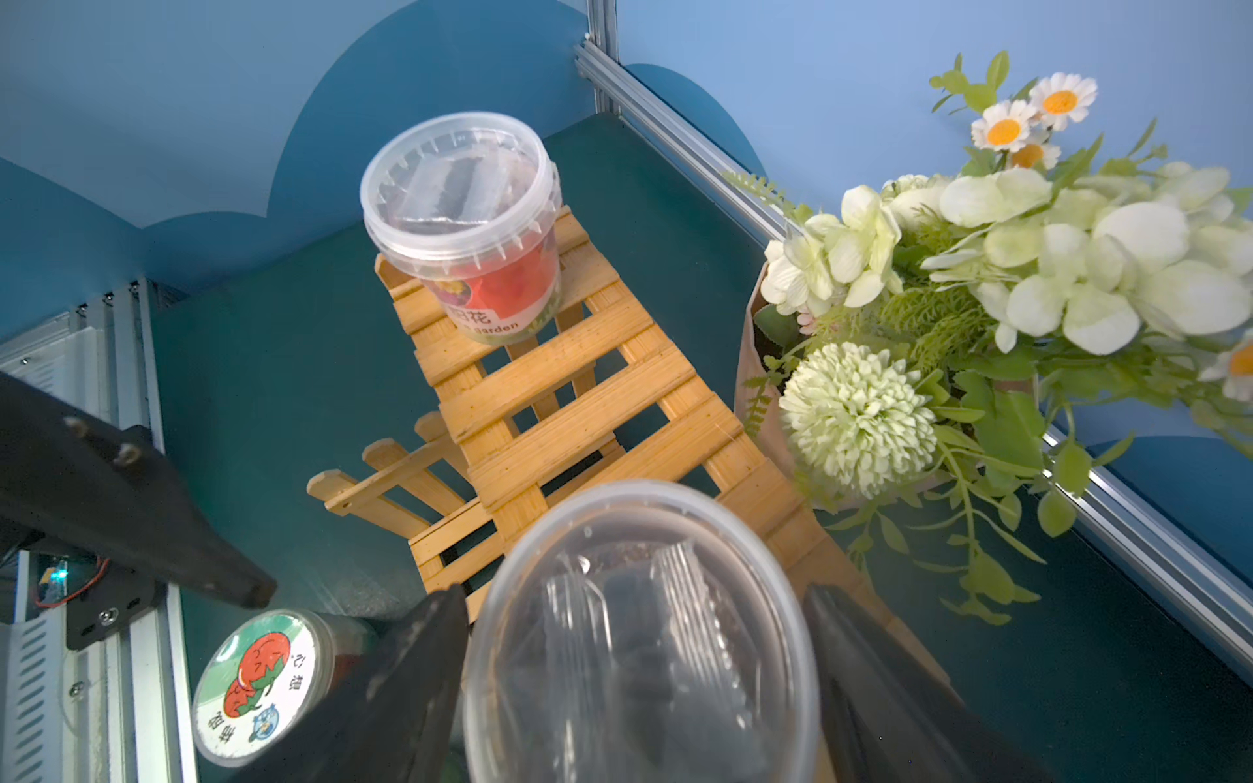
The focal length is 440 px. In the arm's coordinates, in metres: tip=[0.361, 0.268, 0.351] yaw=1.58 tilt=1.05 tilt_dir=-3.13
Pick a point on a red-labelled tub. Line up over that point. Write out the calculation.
Red-labelled tub: at (474, 223)
Going straight down, the gripper lands at: (630, 617)
Error right in the image ≈ -0.053 m
Error up in the image ≈ 0.109 m
Image right, in the arm's axes = (cos(yaw), sin(yaw)) = (cos(1.58), sin(1.58)) = (-0.009, 1.000)
Image up, in the arm's axes = (-sin(yaw), cos(yaw)) = (-1.000, -0.009)
Move = error right × image right + error up × image up = -0.053 × (-0.009, 1.000) + 0.109 × (-1.000, -0.009) = (-0.109, -0.054) m
Goal = tip + move = (0.361, 0.268) + (-0.109, -0.054) = (0.252, 0.214) m
Distance to move = √((-0.109)² + (-0.054)²) = 0.122 m
Lined up to begin with (within 0.02 m)? 0.122 ≥ 0.02, so no
